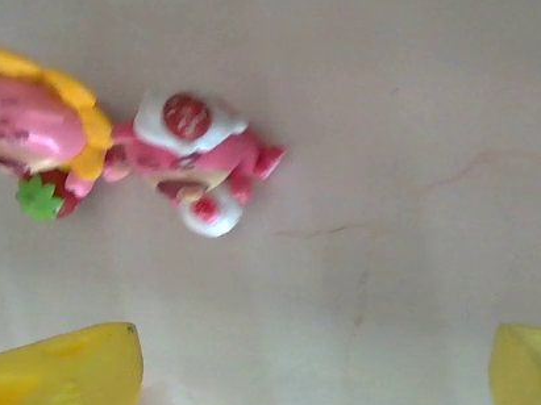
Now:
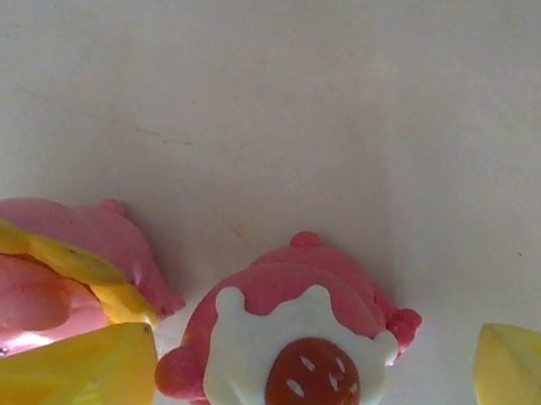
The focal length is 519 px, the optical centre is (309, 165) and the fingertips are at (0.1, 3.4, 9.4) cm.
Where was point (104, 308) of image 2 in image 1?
[84, 126]
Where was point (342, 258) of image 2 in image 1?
[234, 113]
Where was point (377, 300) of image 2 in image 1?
[252, 143]
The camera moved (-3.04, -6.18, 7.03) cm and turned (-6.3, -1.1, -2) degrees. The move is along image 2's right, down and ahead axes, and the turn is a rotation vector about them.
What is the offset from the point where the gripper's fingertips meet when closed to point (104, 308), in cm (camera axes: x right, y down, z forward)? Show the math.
Match in image 1: (84, 126)
Lens distortion: small
Corrected for the turn = (84, 126) rotated by (6.3, 1.1, 2) degrees = (95, 61)
Parallax in y = 61 - 308 = -247 px
Pixels from centre = 61 - 165 = -104 px
Depth = (focal length * move down - pixels from centre * move ahead) / parallax = (519 * (-6.18) - (-104) * 7.03) / (-247) = (-3207.42 - (-731.12)) / (-247) = -2476.3 / (-247) = 10.0 cm
Right of the camera = (x - centre x) * depth / focal length = (104 - 309) * 10.0 / 519 = -3.9 cm
Down from the camera = (y - centre y) * depth / focal length = (308 - 165) * 10.0 / 519 = 2.8 cm
Offset = (right, down, depth) - fingertips = (-3.9, 2.8, 10.0) - (0.1, 3.4, 9.4) = (-4.0, -0.6, 0.6) cm
Would the fingertips close on that exact spot? maybe
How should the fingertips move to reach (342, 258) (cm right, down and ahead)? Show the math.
Match in image 1: (234, 113)
Lens distortion: small
Corrected for the turn = (234, 113) rotated by (6.3, 1.1, 2) degrees = (246, 52)
Parallax in y = 52 - 258 = -206 px
Pixels from centre = 52 - 165 = -113 px
Depth = (focal length * move down - pixels from centre * move ahead) / parallax = (519 * (-6.18) - (-113) * 7.03) / (-206) = (-3207.42 - (-794.39)) / (-206) = -2413.03 / (-206) = 11.7 cm
Right of the camera = (x - centre x) * depth / focal length = (342 - 309) * 11.7 / 519 = 0.7 cm
Down from the camera = (y - centre y) * depth / focal length = (258 - 165) * 11.7 / 519 = 2.1 cm
Offset = (right, down, depth) - fingertips = (0.7, 2.1, 11.7) - (0.1, 3.4, 9.4) = (0.6, -1.3, 2.3) cm
Would the fingertips close on that exact spot? no
